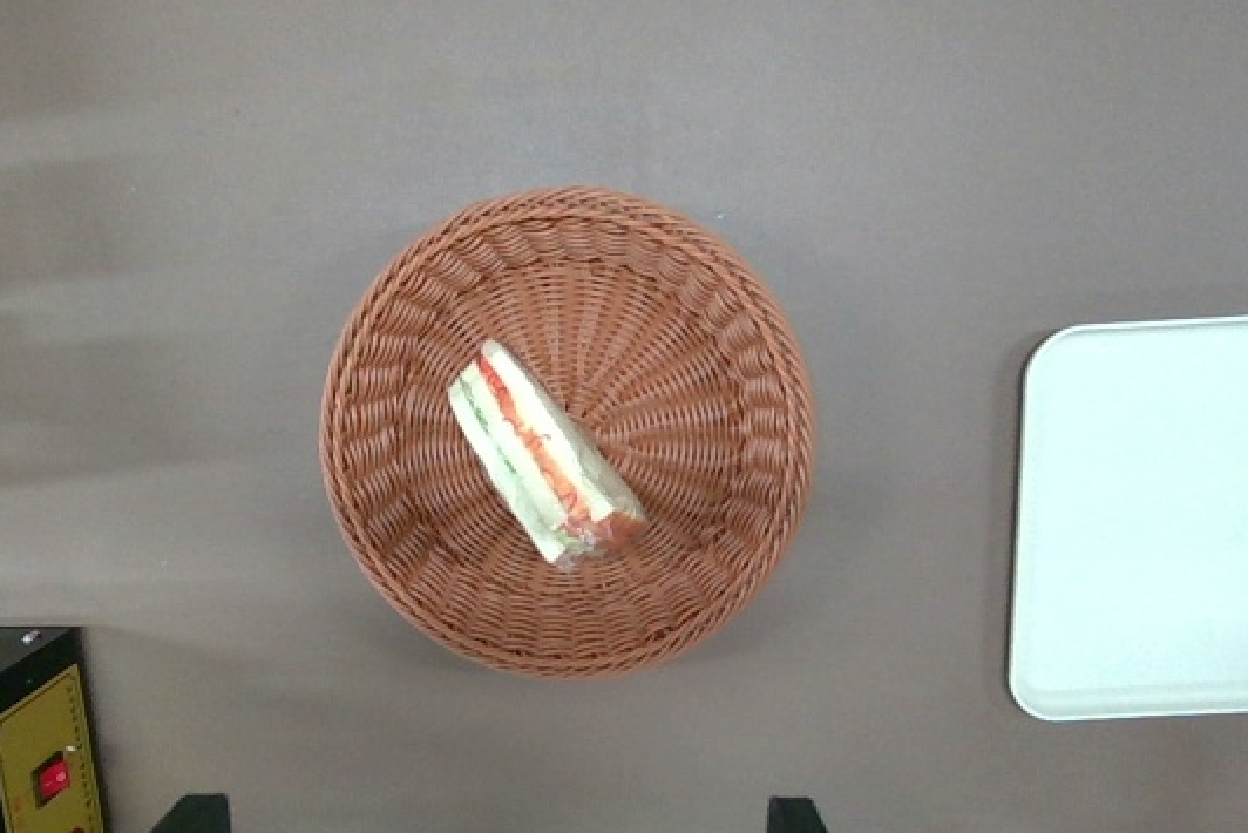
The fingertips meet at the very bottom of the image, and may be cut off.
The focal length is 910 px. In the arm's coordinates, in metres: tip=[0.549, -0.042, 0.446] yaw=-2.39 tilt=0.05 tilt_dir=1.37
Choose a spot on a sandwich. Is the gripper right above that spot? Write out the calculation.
Sandwich: pixel (545, 454)
Going straight down, the gripper lands at: (573, 499)
Gap right in the image ~ -0.016 m
Gap up in the image ~ 0.021 m
Image right, in the arm's axes = (cos(yaw), sin(yaw)) = (cos(-2.39), sin(-2.39)) = (-0.731, -0.683)
Image up, in the arm's axes = (-sin(yaw), cos(yaw)) = (0.683, -0.731)
Move = gap right * image right + gap up * image up = -0.016 * (-0.731, -0.683) + 0.021 * (0.683, -0.731) = (0.026, -0.004) m
New position = tip + move = (0.549, -0.042) + (0.026, -0.004) = (0.575, -0.046) m
Distance to move = sqrt(0.026**2 + (-0.004)**2) = 0.026 m
Lined up (within 0.02 m)? 0.026 >= 0.02, so no
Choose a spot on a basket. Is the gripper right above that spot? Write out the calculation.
Basket: pixel (381, 484)
Going straight down, the gripper lands at: (573, 499)
Gap right in the image ~ -0.125 m
Gap up in the image ~ -0.006 m
Image right, in the arm's axes = (cos(yaw), sin(yaw)) = (cos(-2.39), sin(-2.39)) = (-0.731, -0.683)
Image up, in the arm's axes = (-sin(yaw), cos(yaw)) = (0.683, -0.731)
Move = gap right * image right + gap up * image up = -0.125 * (-0.731, -0.683) + (-0.006) * (0.683, -0.731) = (0.087, 0.090) m
New position = tip + move = (0.549, -0.042) + (0.087, 0.090) = (0.636, 0.048) m
Distance to move = sqrt(0.087**2 + 0.090**2) = 0.125 m
Lined up (within 0.02 m)? 0.125 >= 0.02, so no
